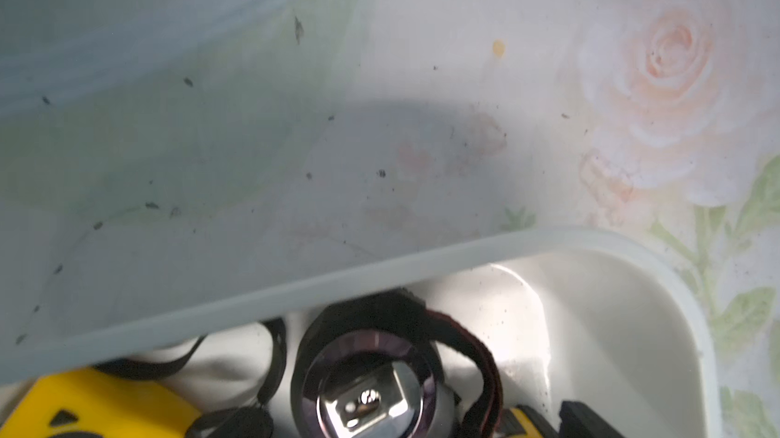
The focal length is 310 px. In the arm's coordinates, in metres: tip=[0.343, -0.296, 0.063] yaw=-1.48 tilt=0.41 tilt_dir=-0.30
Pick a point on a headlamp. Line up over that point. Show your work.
Headlamp: pixel (370, 407)
Where the gripper would land: (405, 389)
Gap right in the image ≈ -0.011 m
Gap up in the image ≈ -0.005 m
Image right, in the arm's axes = (cos(yaw), sin(yaw)) = (cos(-1.48), sin(-1.48)) = (0.091, -0.996)
Image up, in the arm's axes = (-sin(yaw), cos(yaw)) = (0.996, 0.091)
Move = gap right · image right + gap up · image up = -0.011 · (0.091, -0.996) + (-0.005) · (0.996, 0.091) = (-0.006, 0.011) m
Target = tip + move = (0.343, -0.296) + (-0.006, 0.011) = (0.337, -0.285) m
Distance to move = √((-0.006)² + 0.011²) = 0.013 m
Lined up already (within 0.02 m)? 0.013 < 0.02, so yes
